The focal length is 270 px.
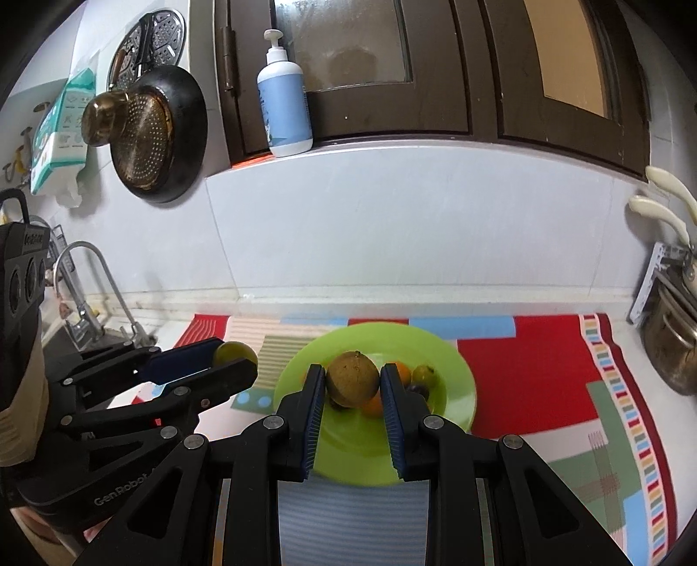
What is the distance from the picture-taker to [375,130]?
12.34 inches

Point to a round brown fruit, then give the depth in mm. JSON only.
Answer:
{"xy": [353, 379], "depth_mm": 108}

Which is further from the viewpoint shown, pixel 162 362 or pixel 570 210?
pixel 570 210

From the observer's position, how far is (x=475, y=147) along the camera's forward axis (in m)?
0.257

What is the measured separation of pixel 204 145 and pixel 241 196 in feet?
0.313

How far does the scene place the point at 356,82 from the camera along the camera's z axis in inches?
11.26

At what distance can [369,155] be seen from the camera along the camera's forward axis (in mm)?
276

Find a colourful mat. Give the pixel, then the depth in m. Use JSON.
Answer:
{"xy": [544, 374], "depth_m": 0.266}

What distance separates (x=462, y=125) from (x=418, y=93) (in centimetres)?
7.4

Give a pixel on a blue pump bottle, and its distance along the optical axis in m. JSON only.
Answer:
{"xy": [282, 112], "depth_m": 0.261}

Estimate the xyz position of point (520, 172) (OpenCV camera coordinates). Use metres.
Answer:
(0.202, -0.153, 0.250)

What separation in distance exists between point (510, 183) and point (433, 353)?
23.1 centimetres

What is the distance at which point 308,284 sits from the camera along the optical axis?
0.391 m

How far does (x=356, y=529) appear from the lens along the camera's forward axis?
0.541 ft

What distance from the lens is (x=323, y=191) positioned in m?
0.309

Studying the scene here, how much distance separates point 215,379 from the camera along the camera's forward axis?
11.5cm

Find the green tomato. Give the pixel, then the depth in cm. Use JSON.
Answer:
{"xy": [233, 353], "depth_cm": 14.6}

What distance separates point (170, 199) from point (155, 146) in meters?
0.098

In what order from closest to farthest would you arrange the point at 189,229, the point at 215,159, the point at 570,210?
the point at 570,210 → the point at 215,159 → the point at 189,229

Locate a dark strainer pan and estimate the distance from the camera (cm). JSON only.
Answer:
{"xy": [152, 135], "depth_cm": 23.4}

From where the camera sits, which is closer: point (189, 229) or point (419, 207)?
point (419, 207)

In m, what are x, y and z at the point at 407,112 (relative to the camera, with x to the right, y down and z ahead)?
(0.074, -0.252, 0.291)

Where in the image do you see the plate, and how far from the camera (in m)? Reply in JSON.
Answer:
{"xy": [453, 383], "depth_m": 0.269}
